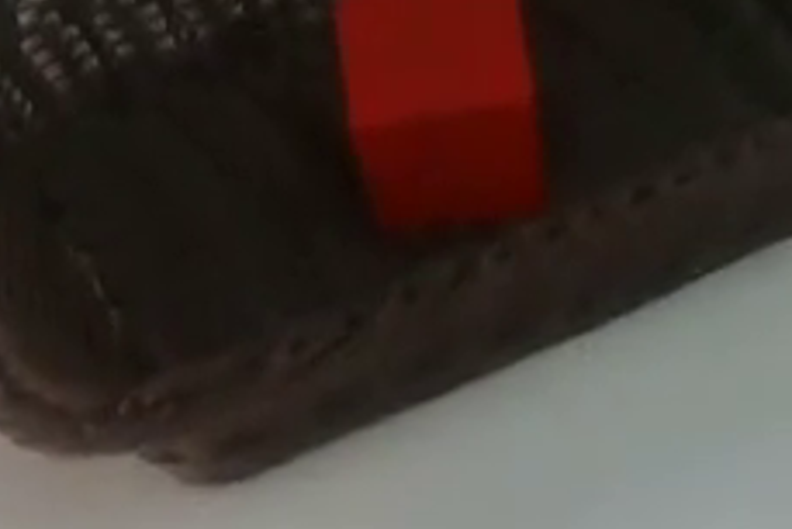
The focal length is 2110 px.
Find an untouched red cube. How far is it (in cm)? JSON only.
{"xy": [440, 81], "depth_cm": 55.3}
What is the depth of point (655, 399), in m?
0.572
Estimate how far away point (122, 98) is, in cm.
62.7
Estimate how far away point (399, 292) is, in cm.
51.0
